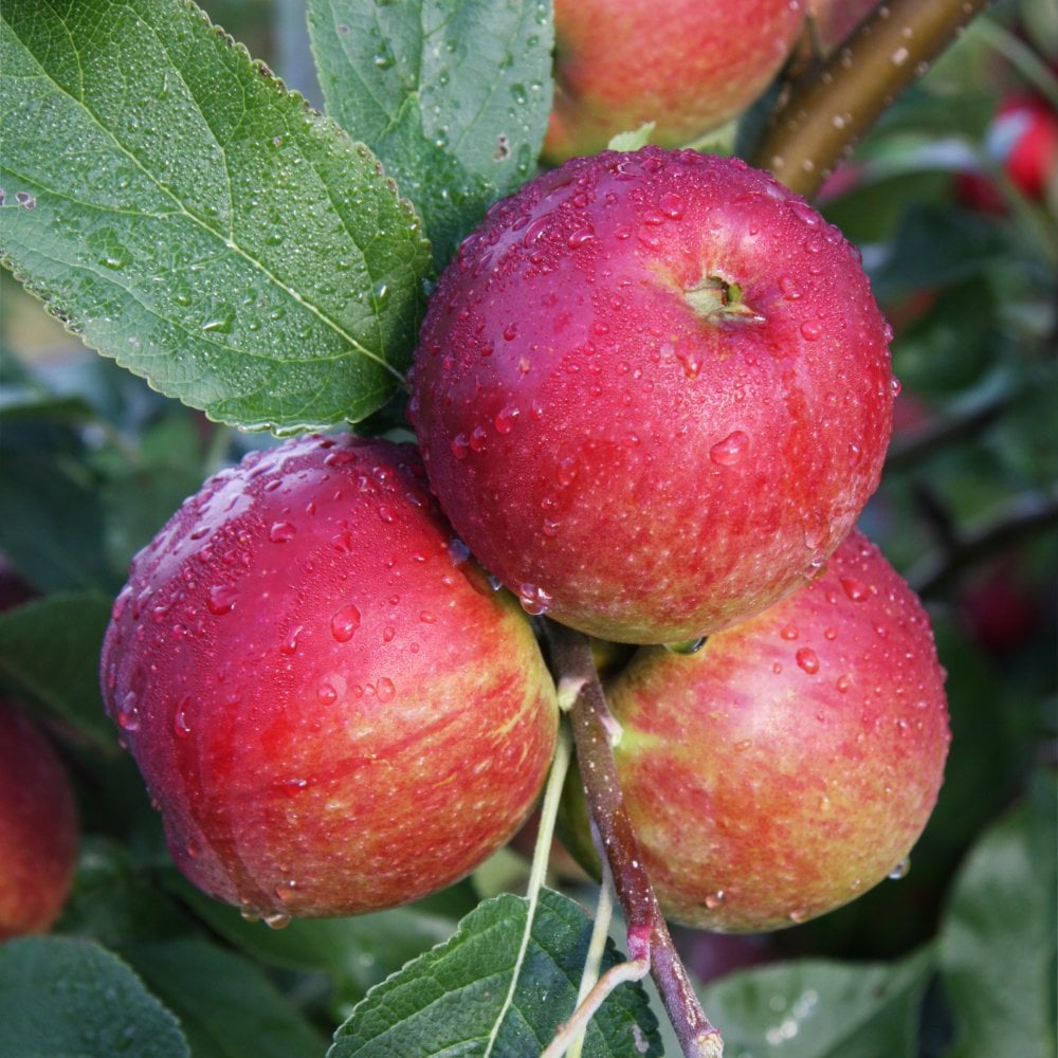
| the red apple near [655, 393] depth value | 10.7 inches |
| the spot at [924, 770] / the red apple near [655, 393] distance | 3.7 inches |
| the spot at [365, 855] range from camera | 11.7 inches |
